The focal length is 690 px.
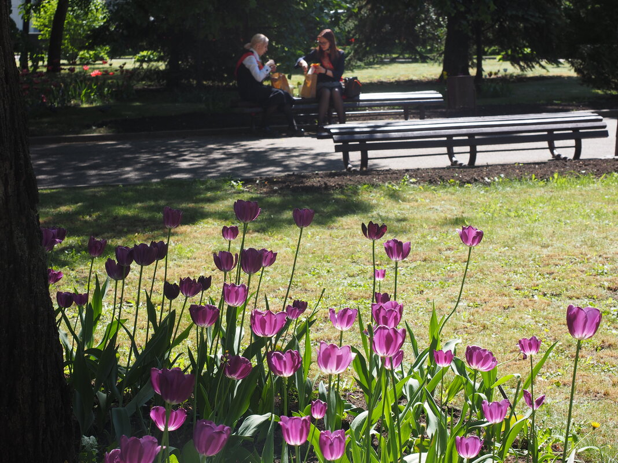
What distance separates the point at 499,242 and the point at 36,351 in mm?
4302

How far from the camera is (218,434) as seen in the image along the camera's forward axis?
1.29 metres

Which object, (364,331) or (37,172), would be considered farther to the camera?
(37,172)

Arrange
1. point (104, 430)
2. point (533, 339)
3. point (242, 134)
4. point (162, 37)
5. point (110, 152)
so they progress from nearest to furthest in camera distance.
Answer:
point (533, 339), point (104, 430), point (110, 152), point (242, 134), point (162, 37)

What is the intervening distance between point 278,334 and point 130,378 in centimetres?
54

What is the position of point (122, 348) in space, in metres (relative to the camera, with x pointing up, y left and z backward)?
(-0.64, 1.02, -3.76)

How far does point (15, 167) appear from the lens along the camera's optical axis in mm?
2068

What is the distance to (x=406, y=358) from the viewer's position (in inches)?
141

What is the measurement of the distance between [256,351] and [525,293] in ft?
8.88

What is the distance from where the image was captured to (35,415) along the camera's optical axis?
81.4 inches

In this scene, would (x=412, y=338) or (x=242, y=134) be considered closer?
(x=412, y=338)

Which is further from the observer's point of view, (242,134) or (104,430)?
(242,134)

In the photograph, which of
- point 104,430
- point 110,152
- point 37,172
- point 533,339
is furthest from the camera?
point 110,152

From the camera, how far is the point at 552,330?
3.89 m

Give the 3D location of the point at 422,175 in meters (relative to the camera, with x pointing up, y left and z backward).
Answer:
(0.69, -1.39, -8.44)

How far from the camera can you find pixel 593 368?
137 inches

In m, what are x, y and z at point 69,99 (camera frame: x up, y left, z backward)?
(3.10, 5.61, -16.09)

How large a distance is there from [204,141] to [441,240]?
24.5 ft

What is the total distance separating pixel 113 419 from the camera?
2.10 metres

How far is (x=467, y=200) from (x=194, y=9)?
36.1ft

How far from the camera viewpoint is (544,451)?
2553 millimetres

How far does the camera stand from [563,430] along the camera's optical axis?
111 inches

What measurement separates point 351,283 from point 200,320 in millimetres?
2910
